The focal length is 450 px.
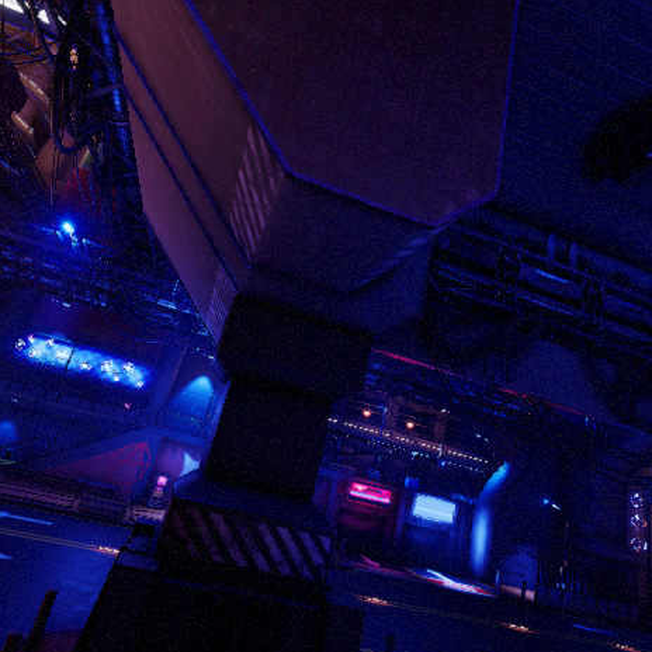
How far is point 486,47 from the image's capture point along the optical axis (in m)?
5.87

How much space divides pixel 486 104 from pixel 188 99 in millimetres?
4012

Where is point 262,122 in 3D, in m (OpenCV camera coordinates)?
(-0.67, -2.13, 4.58)

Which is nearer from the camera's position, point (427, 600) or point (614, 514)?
point (427, 600)

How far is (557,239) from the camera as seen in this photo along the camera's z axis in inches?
535

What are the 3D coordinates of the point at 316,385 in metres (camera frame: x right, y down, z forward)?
(-0.20, 1.17, 9.05)

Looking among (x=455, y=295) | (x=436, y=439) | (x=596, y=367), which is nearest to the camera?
(x=455, y=295)

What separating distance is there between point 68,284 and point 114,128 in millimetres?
12925

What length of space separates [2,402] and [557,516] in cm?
4217

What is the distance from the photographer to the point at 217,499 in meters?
7.95

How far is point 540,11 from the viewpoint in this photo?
756 centimetres

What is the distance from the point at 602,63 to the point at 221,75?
292 inches

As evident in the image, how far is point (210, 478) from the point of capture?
833 cm

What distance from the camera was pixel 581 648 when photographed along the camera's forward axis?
845 inches

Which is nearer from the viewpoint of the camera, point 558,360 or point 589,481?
point 558,360

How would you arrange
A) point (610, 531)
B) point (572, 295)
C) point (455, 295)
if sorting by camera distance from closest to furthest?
point (572, 295) < point (455, 295) < point (610, 531)

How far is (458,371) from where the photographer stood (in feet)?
46.9

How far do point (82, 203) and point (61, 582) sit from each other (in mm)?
40223

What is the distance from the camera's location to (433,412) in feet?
140

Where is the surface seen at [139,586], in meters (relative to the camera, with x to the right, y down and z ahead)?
(-2.72, 3.78, 6.70)

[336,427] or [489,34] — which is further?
[336,427]

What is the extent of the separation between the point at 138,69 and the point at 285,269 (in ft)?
14.1

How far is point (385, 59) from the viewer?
5.29 m
